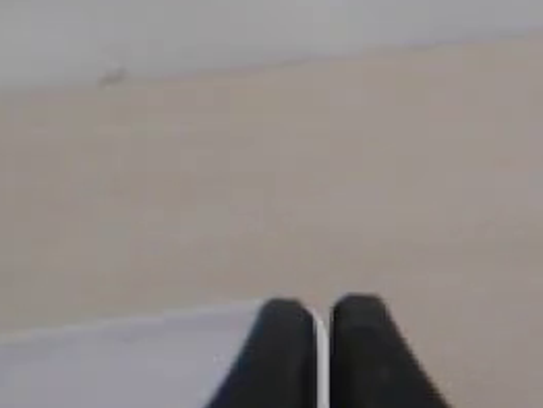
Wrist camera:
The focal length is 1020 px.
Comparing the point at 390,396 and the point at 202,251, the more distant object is the point at 202,251.
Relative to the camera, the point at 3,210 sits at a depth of 0.604 m.
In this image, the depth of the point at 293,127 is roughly 0.629 m.
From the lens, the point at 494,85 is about 0.630 m away.
